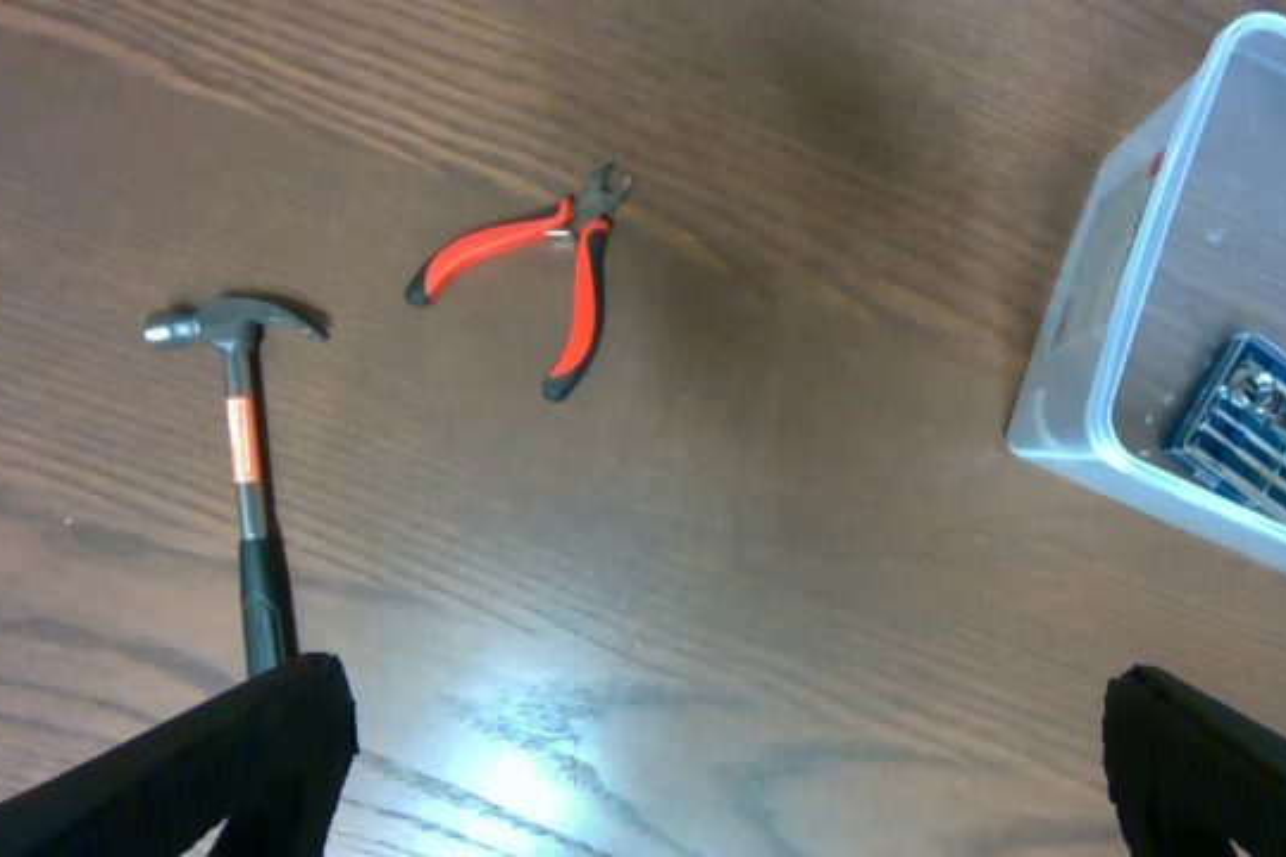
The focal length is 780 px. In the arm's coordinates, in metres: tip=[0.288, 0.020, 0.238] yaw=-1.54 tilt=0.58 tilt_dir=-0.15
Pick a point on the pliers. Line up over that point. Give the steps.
Pliers: at (579, 217)
Where the gripper would land: (660, 572)
Offset right in the image: about -0.039 m
Offset up in the image: about 0.158 m
Image right, in the arm's axes = (cos(yaw), sin(yaw)) = (cos(-1.54), sin(-1.54)) = (0.031, -1.000)
Image up, in the arm's axes = (-sin(yaw), cos(yaw)) = (1.000, 0.031)
Move = offset right * image right + offset up * image up = -0.039 * (0.031, -1.000) + 0.158 * (1.000, 0.031) = (0.157, 0.044) m
Target = tip + move = (0.288, 0.020) + (0.157, 0.044) = (0.445, 0.064) m
Distance to move = sqrt(0.157^2 + 0.044^2) = 0.163 m
Lined up before the move (within 0.02 m)? 0.163 >= 0.02, so no
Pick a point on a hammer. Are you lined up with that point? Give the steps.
Hammer: at (227, 322)
Where the gripper would land: (660, 572)
Offset right in the image: about -0.185 m
Offset up in the image: about 0.104 m
Image right, in the arm's axes = (cos(yaw), sin(yaw)) = (cos(-1.54), sin(-1.54)) = (0.031, -1.000)
Image up, in the arm's axes = (-sin(yaw), cos(yaw)) = (1.000, 0.031)
Move = offset right * image right + offset up * image up = -0.185 * (0.031, -1.000) + 0.104 * (1.000, 0.031) = (0.098, 0.188) m
Target = tip + move = (0.288, 0.020) + (0.098, 0.188) = (0.386, 0.208) m
Distance to move = sqrt(0.098^2 + 0.188^2) = 0.212 m
Lined up (within 0.02 m)? 0.212 >= 0.02, so no
